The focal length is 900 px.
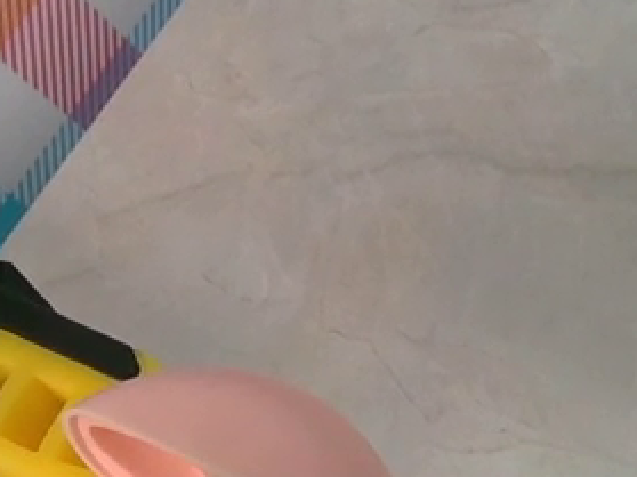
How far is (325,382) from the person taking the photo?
0.48m

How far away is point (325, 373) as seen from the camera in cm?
48.8

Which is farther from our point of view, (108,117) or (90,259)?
(108,117)

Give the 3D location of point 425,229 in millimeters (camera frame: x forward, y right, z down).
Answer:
(501, 57, -4)

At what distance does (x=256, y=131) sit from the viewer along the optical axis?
61.9 centimetres

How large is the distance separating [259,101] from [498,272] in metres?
0.24

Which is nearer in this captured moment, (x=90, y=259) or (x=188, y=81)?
(x=90, y=259)

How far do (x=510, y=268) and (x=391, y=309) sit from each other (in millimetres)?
65

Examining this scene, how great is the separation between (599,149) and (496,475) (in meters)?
0.17

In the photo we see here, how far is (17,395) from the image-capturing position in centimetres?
12.9

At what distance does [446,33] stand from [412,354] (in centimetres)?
21.5

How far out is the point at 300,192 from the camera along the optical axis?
56.7 cm

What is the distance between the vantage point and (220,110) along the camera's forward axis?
653mm

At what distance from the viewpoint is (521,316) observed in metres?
0.45

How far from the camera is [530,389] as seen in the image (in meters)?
0.42

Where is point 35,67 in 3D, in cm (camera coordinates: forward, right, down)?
(75.3, -24.2, -14.6)

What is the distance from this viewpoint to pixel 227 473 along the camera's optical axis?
0.308ft

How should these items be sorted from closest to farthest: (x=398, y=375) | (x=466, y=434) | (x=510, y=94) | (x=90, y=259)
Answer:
(x=466, y=434), (x=398, y=375), (x=510, y=94), (x=90, y=259)

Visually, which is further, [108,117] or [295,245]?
[108,117]

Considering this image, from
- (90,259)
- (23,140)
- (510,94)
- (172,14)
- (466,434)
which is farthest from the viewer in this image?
(172,14)

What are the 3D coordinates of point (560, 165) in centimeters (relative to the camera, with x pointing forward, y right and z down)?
(47.7, 12.2, -3.6)

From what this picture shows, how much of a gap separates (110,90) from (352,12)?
0.28m
